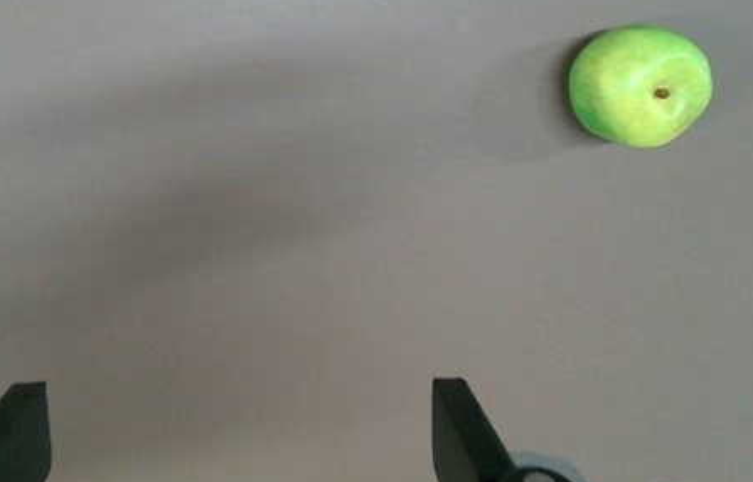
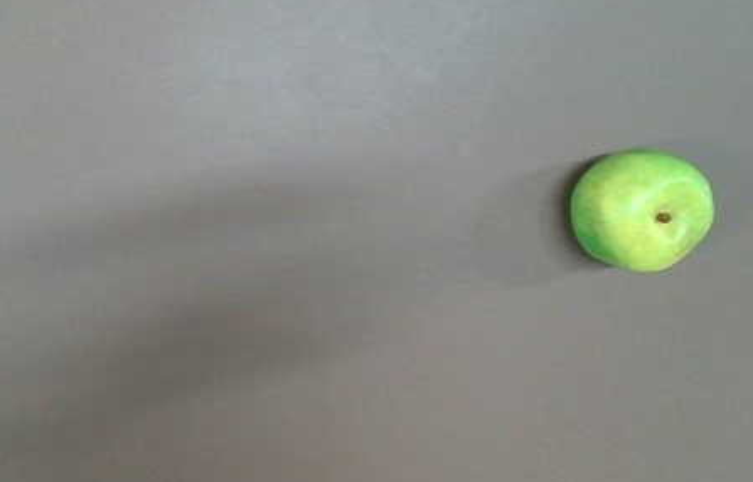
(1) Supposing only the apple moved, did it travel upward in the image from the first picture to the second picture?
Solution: No.
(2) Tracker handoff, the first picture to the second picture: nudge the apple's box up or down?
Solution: Down.
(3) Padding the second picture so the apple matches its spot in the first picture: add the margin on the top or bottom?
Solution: Bottom.
